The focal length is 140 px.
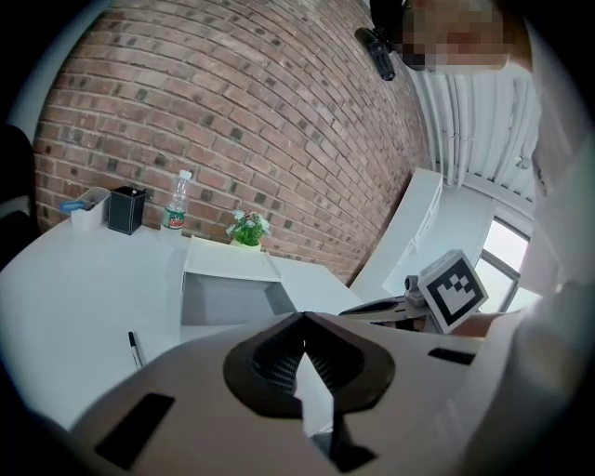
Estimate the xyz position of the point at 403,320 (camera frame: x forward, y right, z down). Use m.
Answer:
(0.128, 0.119, 0.093)

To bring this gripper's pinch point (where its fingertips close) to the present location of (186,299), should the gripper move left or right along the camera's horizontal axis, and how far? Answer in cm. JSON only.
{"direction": "left", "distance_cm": 21.1}

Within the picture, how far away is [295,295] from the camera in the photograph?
470 millimetres

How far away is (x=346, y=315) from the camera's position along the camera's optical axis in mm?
190

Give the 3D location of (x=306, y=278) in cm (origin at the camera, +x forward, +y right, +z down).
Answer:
(63.1, 2.8, 17.5)

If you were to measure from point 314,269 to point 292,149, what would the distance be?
0.615 m

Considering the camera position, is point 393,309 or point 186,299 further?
point 186,299

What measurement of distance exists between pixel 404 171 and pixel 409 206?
347 mm

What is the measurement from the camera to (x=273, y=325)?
0.255 feet

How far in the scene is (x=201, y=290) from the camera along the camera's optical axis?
271mm

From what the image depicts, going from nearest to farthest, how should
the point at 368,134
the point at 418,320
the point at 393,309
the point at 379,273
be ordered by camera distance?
the point at 418,320 < the point at 393,309 < the point at 368,134 < the point at 379,273

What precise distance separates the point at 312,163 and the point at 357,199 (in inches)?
16.95

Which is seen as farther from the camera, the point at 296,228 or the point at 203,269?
the point at 296,228

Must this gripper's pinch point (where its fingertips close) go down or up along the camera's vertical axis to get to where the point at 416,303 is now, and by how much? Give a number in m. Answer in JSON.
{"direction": "down", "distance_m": 0.023}

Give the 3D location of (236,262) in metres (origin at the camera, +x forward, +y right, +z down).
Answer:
(0.345, -0.166, 0.058)

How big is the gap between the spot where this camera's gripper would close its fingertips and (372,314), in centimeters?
11.3

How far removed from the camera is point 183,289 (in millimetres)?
197

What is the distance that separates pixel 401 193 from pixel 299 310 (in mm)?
1449

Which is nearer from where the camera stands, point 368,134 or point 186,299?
point 186,299

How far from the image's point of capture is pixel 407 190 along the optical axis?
1088mm

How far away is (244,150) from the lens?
16.81 inches

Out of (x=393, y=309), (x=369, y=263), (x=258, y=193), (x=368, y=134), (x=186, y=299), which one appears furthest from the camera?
(x=369, y=263)

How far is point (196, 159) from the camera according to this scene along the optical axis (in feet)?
1.181

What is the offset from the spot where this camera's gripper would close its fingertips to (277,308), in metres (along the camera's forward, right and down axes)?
(0.233, -0.067, 0.124)

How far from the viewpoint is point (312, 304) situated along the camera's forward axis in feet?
1.525

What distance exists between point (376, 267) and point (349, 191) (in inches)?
29.85

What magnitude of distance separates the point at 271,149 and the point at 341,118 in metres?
0.402
